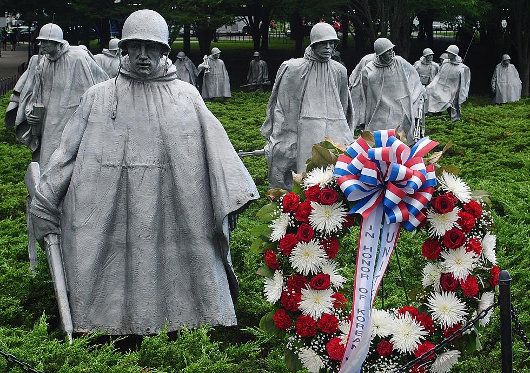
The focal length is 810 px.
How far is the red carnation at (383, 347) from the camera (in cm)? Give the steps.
Edges: (384, 338), (384, 356)
Actual span ≈ 10.5 cm
Span in pixels = 356 − 338 = 18 px
Distance from the camera = focal length × actual span / span in pixels = 810 × 10.5 / 18 = 472.5 cm
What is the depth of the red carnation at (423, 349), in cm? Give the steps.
Edges: (414, 357), (434, 344)
Actual span ≈ 13.4 cm
Span in pixels = √((434 − 414)² + (357 − 344)²) = 24 px
Distance from the camera = focal length × actual span / span in pixels = 810 × 13.4 / 24 = 452.2 cm
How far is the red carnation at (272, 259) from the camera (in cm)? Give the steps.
Edges: (267, 250), (274, 270)
Actual span ≈ 12.9 cm
Span in pixels = √((274 − 267)² + (270 − 250)²) = 21 px
Distance from the camera = focal length × actual span / span in pixels = 810 × 12.9 / 21 = 497.6 cm
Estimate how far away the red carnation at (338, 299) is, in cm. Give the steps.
Edges: (338, 292), (338, 308)
Actual span ≈ 9.5 cm
Span in pixels = 308 − 292 = 16 px
Distance from the camera = focal length × actual span / span in pixels = 810 × 9.5 / 16 = 480.9 cm
